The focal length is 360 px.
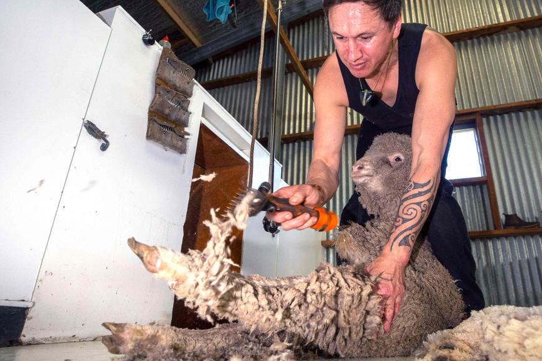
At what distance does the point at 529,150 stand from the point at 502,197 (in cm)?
90

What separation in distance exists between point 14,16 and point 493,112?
6.35 m

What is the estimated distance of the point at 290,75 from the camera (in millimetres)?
7430

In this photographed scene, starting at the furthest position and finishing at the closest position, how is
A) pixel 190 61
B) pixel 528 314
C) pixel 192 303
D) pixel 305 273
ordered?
1. pixel 190 61
2. pixel 305 273
3. pixel 528 314
4. pixel 192 303

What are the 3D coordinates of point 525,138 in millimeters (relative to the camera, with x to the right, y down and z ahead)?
(3964, -653, 5604)

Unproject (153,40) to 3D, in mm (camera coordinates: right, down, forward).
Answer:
(-799, -953, 2397)

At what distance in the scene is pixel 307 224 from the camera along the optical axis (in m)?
1.23

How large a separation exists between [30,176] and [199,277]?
126 cm

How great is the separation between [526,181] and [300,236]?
11.6 ft

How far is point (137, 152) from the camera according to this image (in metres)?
2.23

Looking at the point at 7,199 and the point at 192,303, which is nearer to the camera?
the point at 192,303

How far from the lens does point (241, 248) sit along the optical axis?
357 centimetres

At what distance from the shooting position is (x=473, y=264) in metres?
1.52

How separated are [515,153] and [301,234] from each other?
362 centimetres

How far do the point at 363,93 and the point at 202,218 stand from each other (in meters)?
2.35

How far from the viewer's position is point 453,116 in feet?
4.93

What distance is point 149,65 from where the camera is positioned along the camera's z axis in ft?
7.91

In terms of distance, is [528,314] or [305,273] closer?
[528,314]

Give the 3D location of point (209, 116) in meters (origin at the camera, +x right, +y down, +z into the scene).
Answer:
(-0.54, -0.57, 3.16)

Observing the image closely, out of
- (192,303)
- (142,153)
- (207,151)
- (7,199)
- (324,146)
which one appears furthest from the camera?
(207,151)

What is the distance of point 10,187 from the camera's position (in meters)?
1.49

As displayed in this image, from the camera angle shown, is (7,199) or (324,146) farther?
(324,146)

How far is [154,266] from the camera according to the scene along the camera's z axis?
2.27ft
